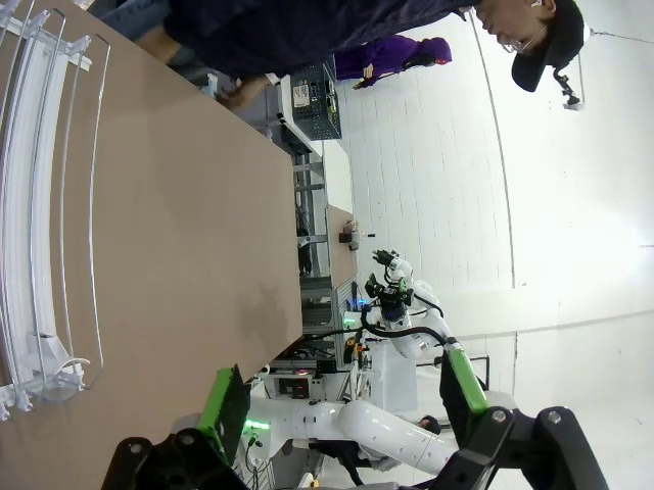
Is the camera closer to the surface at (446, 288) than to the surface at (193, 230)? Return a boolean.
False
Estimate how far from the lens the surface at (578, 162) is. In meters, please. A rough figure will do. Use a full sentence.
From where the picture was taken, the surface at (578, 162) is about 3.5 metres away.
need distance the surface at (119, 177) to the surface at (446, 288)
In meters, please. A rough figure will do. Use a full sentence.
The surface at (446, 288) lies at a distance from the surface at (119, 177) of about 3.9 metres.
